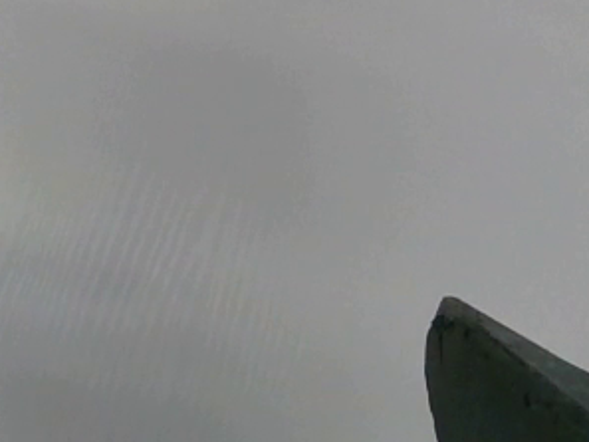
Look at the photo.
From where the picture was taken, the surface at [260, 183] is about 33.8 centimeters away.
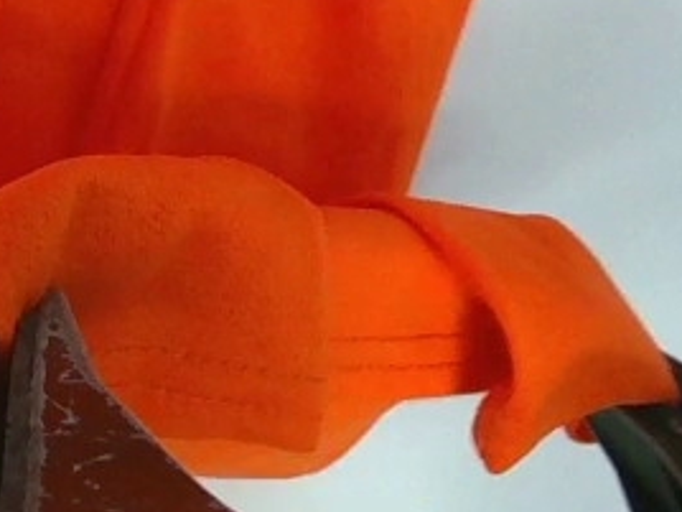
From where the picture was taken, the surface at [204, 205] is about 16.5 centimeters away.
